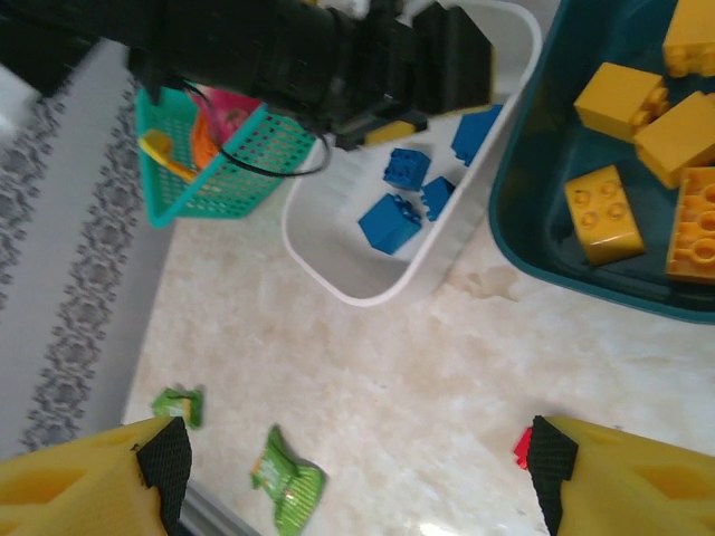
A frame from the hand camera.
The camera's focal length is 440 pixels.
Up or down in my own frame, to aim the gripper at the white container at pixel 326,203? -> down
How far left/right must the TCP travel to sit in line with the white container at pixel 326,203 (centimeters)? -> 3.0 centimeters left
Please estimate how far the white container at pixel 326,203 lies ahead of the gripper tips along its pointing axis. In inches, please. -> 13.8 inches
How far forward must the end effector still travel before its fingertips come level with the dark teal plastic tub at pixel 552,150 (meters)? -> 0.245 meters
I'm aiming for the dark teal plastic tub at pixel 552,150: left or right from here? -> right
